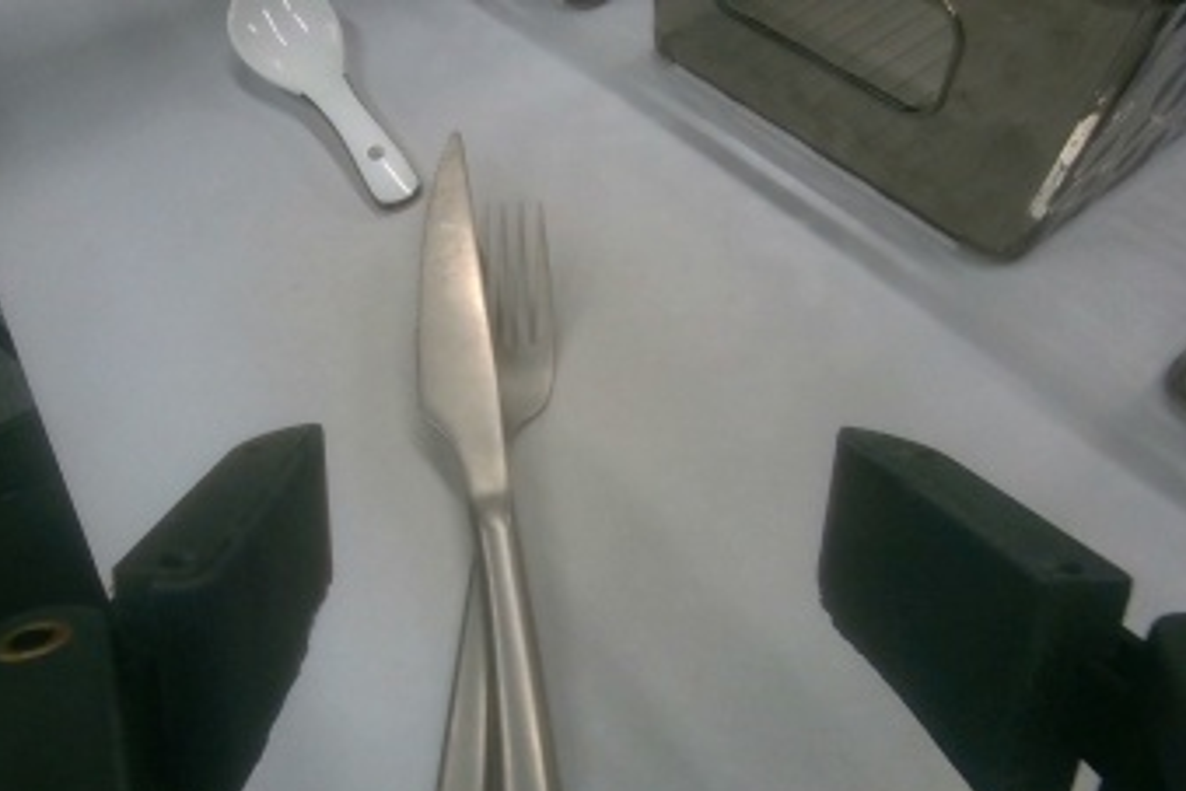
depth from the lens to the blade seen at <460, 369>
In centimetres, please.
20 centimetres, roughly.
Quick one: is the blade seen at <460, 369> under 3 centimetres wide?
Yep.
